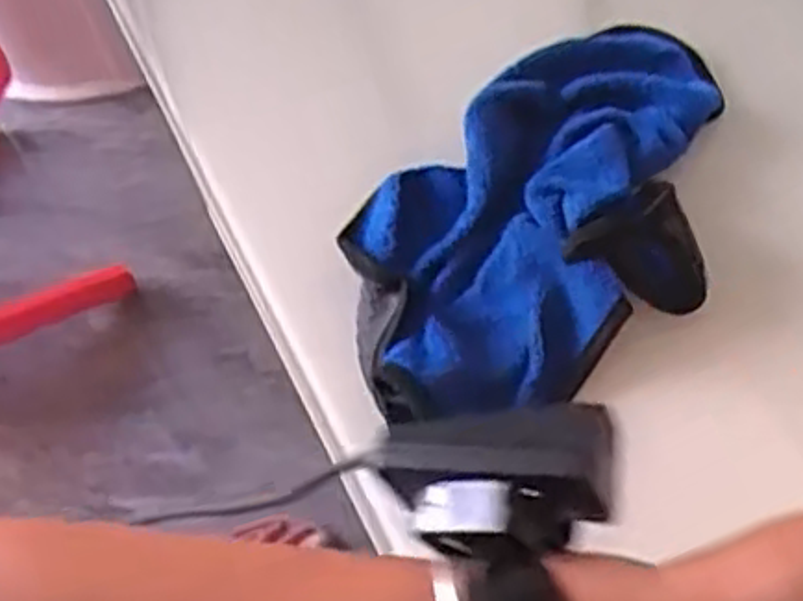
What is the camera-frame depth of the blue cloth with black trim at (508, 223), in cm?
46.6
